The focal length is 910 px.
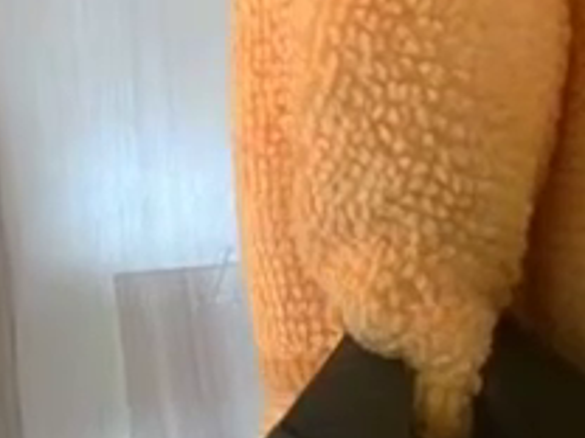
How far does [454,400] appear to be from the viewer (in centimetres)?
8.9

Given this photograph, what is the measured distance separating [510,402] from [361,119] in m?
0.030

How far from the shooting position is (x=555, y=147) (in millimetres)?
97

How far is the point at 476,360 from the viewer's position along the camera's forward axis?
0.294 ft

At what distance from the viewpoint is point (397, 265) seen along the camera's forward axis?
9.1cm

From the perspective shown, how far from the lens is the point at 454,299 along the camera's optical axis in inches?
3.61

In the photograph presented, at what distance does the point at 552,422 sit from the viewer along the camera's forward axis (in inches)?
2.96

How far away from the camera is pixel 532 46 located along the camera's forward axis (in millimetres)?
91

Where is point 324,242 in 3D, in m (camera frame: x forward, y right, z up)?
(0.094, 0.003, -0.002)

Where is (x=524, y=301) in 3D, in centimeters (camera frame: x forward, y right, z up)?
(10.0, 2.6, -0.9)

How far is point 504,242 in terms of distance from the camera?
9.3cm

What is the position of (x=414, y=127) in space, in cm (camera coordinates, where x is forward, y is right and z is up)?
(8.9, 1.2, 0.9)

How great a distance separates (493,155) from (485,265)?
0.44 inches

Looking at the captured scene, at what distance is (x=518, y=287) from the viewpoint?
100mm

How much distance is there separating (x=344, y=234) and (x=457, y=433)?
22mm
